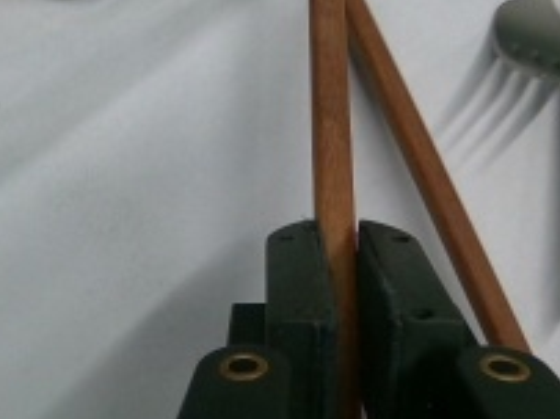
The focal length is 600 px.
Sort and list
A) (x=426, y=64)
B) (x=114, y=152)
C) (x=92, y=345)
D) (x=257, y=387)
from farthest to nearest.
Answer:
(x=426, y=64)
(x=114, y=152)
(x=92, y=345)
(x=257, y=387)

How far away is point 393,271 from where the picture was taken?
8.6 centimetres

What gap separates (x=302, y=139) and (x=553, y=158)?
0.067 m

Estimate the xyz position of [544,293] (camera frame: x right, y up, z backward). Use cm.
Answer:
(6.3, -2.0, -14.2)

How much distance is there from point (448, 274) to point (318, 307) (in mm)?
63

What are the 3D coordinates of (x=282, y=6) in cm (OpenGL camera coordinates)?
(0.1, 5.7, -17.1)

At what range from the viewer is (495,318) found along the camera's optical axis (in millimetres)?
118

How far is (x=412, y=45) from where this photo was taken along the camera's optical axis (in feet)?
0.561

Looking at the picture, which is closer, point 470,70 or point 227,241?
point 227,241

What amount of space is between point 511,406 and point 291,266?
37mm

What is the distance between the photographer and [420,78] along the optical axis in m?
0.166

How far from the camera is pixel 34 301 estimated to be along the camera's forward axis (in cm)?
12.6

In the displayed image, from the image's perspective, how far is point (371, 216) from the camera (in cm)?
13.8

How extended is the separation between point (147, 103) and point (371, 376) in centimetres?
9.6

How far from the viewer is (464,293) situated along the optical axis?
0.127 metres

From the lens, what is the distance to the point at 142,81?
0.154 meters

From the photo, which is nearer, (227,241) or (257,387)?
(257,387)

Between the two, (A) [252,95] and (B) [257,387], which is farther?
(A) [252,95]

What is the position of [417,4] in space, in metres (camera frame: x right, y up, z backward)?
(0.041, 0.061, -0.179)

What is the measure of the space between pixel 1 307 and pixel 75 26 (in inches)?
3.02

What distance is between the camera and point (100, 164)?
0.142m

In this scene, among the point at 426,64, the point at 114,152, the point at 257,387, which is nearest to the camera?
the point at 257,387

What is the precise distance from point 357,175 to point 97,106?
0.066 meters
